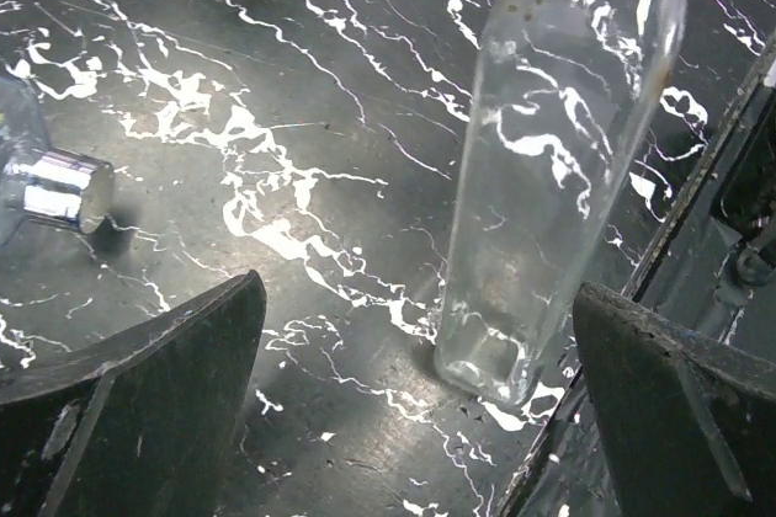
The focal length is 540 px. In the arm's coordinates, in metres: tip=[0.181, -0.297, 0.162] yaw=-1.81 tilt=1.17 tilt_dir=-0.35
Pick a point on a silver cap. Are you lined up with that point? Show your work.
Silver cap: at (68, 190)
Spot straight below the gripper: (345, 331)
Offset right in the picture ≈ -0.124 m
Offset up in the picture ≈ 0.050 m
Picture right, in the arm's axes = (cos(yaw), sin(yaw)) = (cos(-1.81), sin(-1.81)) = (-0.237, -0.972)
Picture up, in the arm's axes = (-sin(yaw), cos(yaw)) = (0.972, -0.237)
Move = offset right * picture right + offset up * picture up = -0.124 * (-0.237, -0.972) + 0.050 * (0.972, -0.237) = (0.078, 0.109) m
Goal = tip + move = (0.181, -0.297) + (0.078, 0.109) = (0.259, -0.188) m
Length of the move = sqrt(0.078^2 + 0.109^2) = 0.134 m
Lined up (within 0.02 m)? 0.134 >= 0.02, so no
